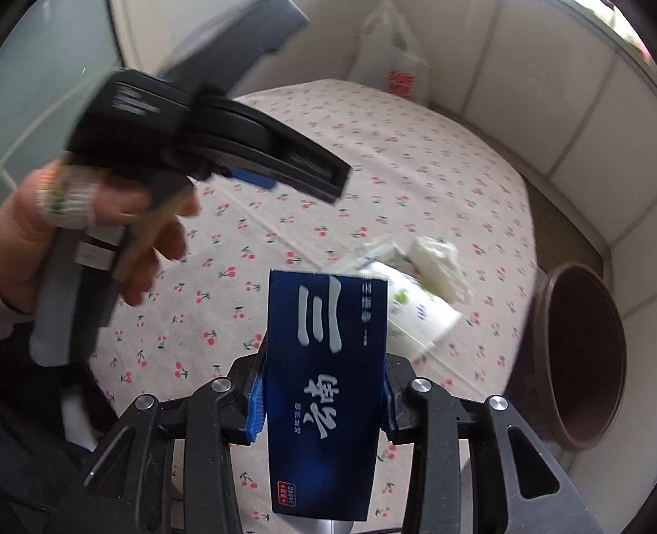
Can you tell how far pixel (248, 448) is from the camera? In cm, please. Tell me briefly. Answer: 17.2 cm from the camera.
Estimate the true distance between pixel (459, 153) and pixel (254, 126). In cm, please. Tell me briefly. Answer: They're about 39.7 cm apart.
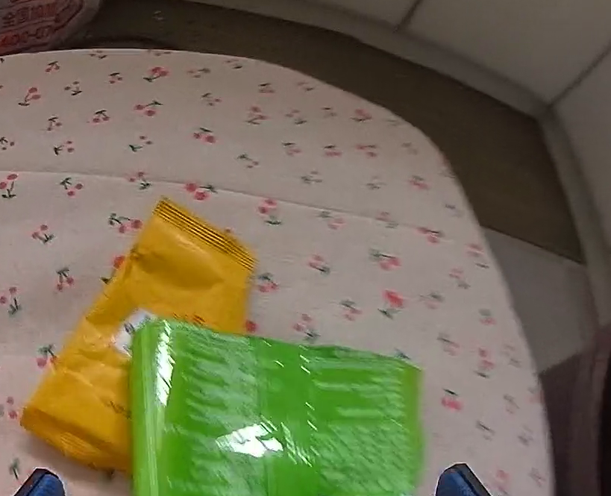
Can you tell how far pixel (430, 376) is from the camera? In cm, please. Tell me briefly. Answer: 24.9 cm from the camera.
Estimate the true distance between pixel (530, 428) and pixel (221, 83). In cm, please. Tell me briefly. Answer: They're about 31.0 cm apart.
